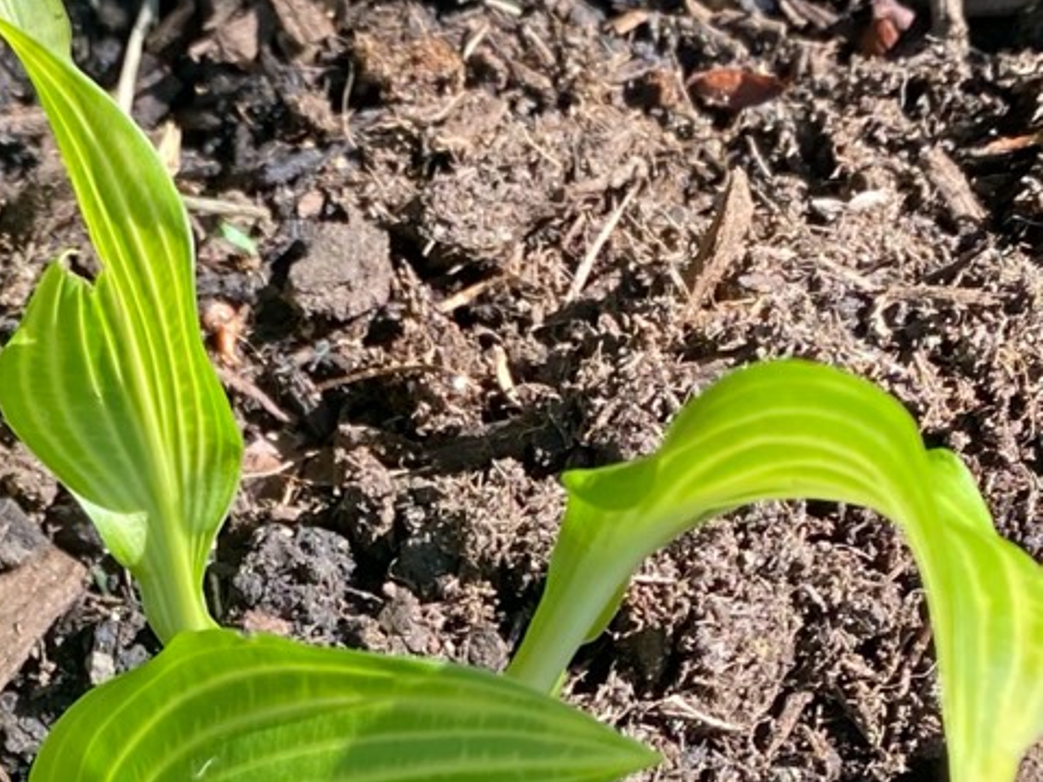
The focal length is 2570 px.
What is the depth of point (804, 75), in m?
0.434
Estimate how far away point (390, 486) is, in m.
0.391
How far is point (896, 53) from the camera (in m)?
0.436
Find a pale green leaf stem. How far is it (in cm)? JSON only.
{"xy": [129, 367], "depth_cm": 33.4}
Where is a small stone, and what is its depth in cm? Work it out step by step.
Pixel: (340, 273)
Endpoints: (299, 312), (384, 231)
Span in the image = √((384 - 299)² + (312 - 231)²) = 117 px
Real span ≈ 1.9 cm
Depth = focal length × real span / span in the image = 2570 × 1.9 / 117 = 41.7 cm
